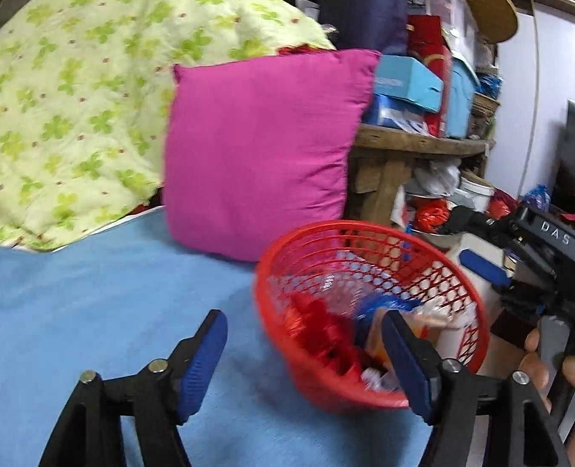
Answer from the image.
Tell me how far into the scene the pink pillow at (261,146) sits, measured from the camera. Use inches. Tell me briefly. Maybe 13.9 in.
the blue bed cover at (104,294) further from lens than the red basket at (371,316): Yes.
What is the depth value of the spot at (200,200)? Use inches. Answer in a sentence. That's 16.6 in.
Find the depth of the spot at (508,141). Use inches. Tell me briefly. 56.7 in.
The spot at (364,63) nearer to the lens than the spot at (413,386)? No.
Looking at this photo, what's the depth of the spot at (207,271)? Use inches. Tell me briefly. Somewhere near 17.6 in.
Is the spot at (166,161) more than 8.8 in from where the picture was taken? Yes.
